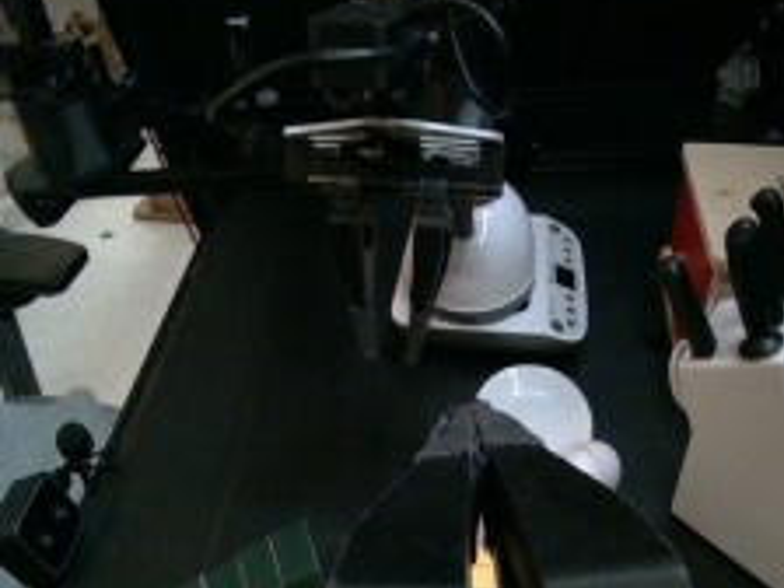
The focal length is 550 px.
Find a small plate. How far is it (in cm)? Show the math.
Location: (547, 404)
Edge pixels: (501, 372), (589, 436)
Size in the image = √((589 − 501)² + (436 − 372)²) = 109 px
True size ≈ 8.5 cm
Distance = focal length × true size ÷ size in the image = 550 × 8.5 ÷ 109 = 42.9 cm
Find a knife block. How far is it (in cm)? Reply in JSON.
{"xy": [771, 474], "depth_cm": 32.8}
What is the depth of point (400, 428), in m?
0.47
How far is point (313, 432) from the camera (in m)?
0.47
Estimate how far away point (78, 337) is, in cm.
185.9
